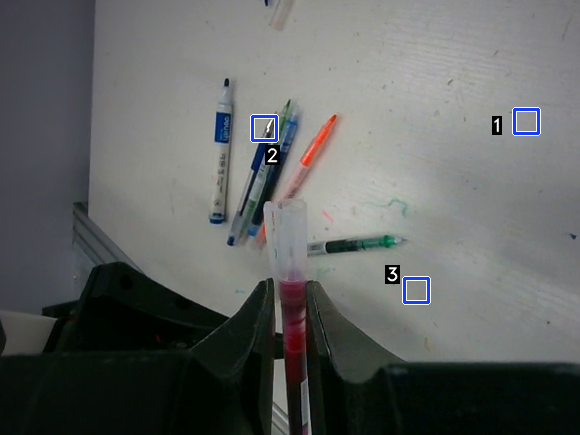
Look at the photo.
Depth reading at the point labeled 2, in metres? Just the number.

0.338

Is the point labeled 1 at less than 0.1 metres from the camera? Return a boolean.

false

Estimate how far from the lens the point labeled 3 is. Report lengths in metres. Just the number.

0.254

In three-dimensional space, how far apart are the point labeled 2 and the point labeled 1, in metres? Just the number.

0.203

